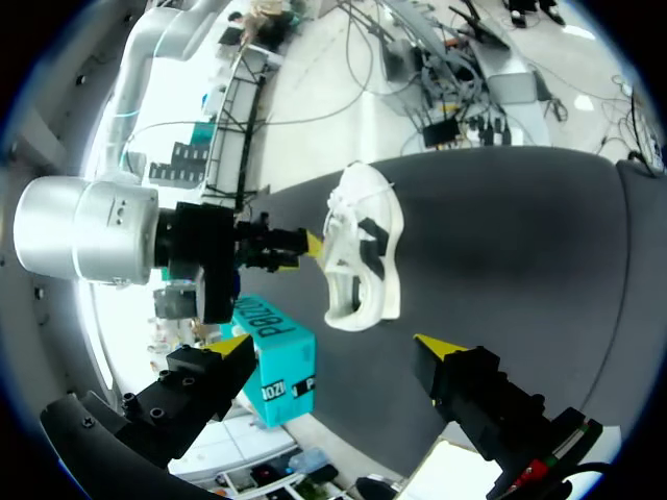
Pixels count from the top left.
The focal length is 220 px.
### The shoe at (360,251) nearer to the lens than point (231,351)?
No

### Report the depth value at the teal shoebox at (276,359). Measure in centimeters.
45.9cm

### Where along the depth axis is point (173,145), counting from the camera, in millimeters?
1915mm

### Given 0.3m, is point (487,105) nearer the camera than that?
No

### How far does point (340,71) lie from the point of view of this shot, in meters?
1.550m

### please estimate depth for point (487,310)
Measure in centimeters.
25.0cm

